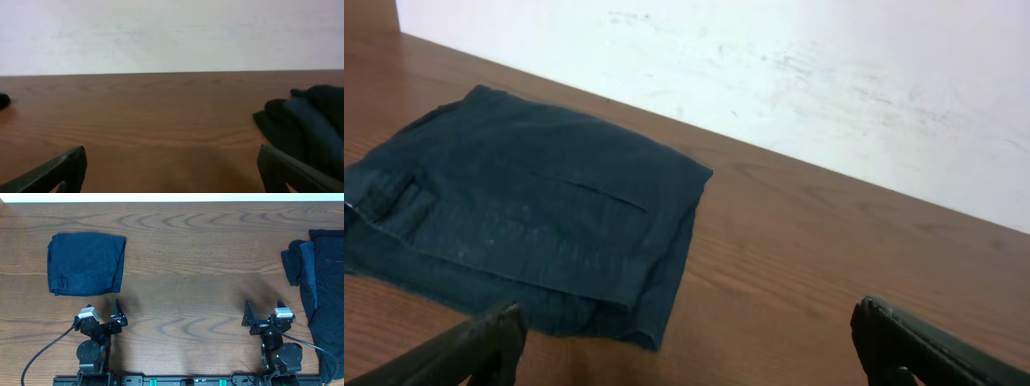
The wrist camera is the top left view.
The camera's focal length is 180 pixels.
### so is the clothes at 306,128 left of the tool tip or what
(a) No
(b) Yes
a

